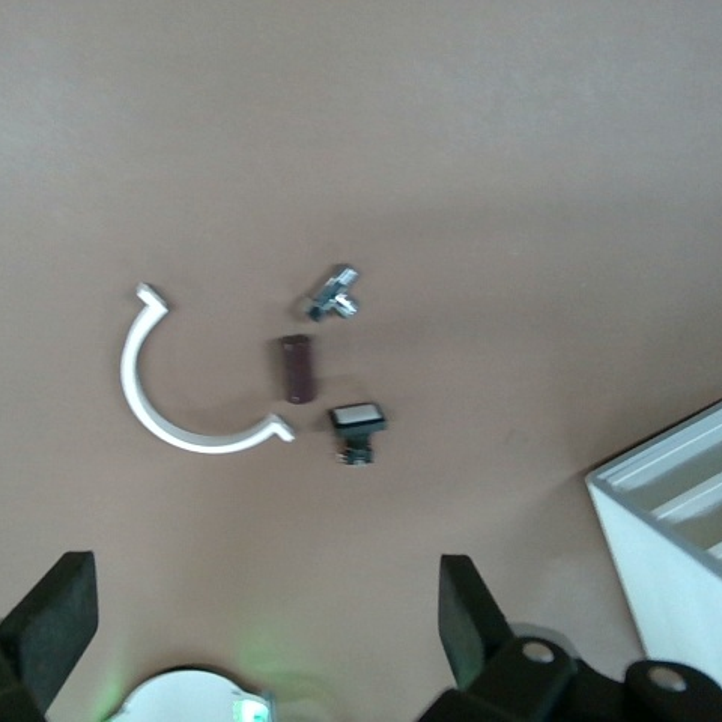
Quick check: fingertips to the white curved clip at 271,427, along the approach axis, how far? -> Looks like 397 mm.
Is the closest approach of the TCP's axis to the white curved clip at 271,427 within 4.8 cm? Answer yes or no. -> Yes.
